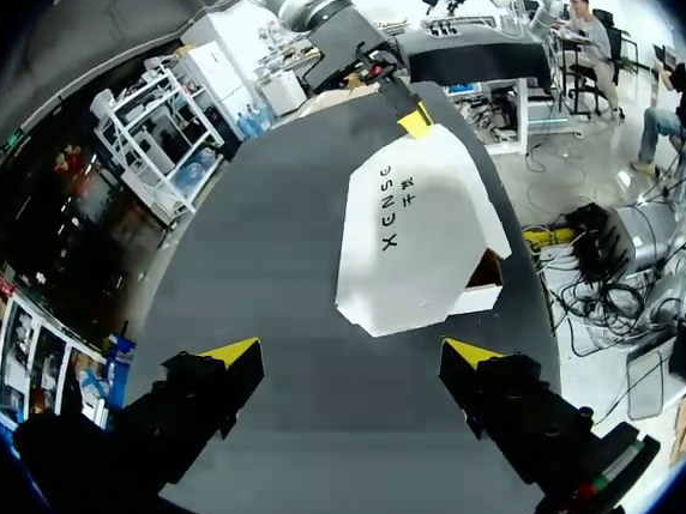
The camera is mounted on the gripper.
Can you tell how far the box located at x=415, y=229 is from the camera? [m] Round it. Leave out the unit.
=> 0.20
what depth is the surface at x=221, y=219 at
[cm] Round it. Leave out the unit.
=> 51
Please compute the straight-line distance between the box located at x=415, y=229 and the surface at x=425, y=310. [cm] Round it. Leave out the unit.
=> 7
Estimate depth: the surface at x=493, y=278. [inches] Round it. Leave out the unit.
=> 7
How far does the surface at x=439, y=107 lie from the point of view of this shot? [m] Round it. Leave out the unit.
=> 0.44
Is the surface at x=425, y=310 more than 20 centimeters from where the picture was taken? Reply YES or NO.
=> NO
